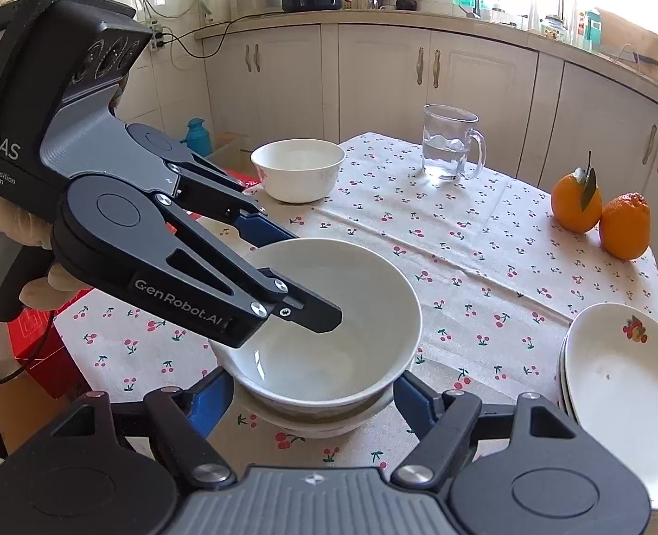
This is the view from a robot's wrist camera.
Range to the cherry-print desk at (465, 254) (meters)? 0.338m.
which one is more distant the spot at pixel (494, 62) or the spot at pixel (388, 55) Farther: the spot at pixel (388, 55)
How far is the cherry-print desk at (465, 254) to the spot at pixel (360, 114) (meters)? I get 1.138m.
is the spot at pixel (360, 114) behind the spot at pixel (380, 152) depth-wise Yes.
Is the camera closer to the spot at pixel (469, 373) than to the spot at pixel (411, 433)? No.
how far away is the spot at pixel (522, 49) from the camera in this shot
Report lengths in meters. Maybe 0.798m.
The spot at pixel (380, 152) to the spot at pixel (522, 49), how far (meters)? approx 0.777m
